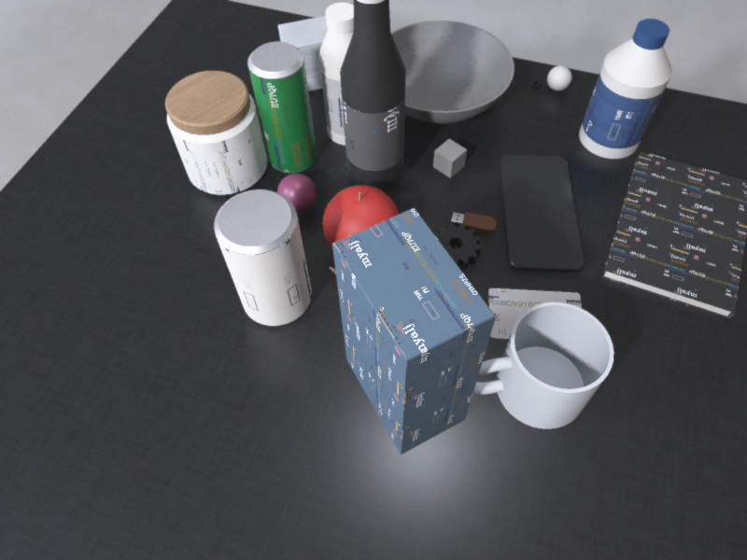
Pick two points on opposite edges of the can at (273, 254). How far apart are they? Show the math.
Physical size ~ 6.1 cm
Edges: (230, 269), (302, 245)
Size in pixels = sqrt((302 - 230)**2 + (269 - 245)**2) = 76 px
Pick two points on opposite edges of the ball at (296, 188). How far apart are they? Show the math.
Physical size ~ 3.8 cm
Edges: (285, 176), (311, 204)
Size in pixels = sqrt((311 - 285)**2 + (204 - 176)**2) = 38 px
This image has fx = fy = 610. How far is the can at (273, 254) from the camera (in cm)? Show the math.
Depth = focal length * physical size / size in pixels = 610 * 6.1 / 76 = 49.0 cm
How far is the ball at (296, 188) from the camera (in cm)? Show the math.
Depth = focal length * physical size / size in pixels = 610 * 3.8 / 38 = 61.0 cm
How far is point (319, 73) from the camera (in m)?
0.733
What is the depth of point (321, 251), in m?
0.618
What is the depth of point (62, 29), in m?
2.047
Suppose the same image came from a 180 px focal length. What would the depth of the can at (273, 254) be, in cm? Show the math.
Depth = focal length * physical size / size in pixels = 180 * 6.1 / 76 = 14.4 cm
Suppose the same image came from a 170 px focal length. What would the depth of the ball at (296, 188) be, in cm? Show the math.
Depth = focal length * physical size / size in pixels = 170 * 3.8 / 38 = 17.0 cm
